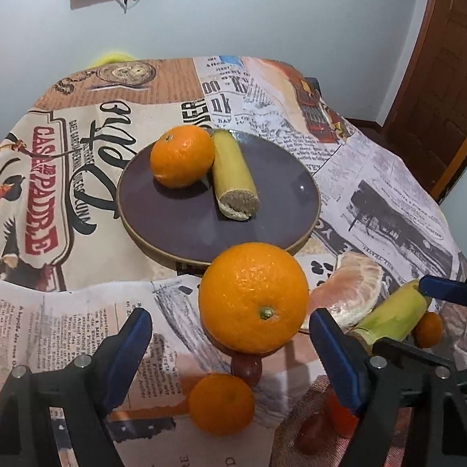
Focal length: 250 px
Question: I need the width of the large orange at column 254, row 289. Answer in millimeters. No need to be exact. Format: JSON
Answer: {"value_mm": 61}

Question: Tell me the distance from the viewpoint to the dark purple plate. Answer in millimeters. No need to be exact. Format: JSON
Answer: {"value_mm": 206}

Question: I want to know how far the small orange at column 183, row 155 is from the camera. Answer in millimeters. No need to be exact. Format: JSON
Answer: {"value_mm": 199}

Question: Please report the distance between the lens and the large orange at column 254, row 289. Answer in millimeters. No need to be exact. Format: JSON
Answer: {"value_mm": 123}

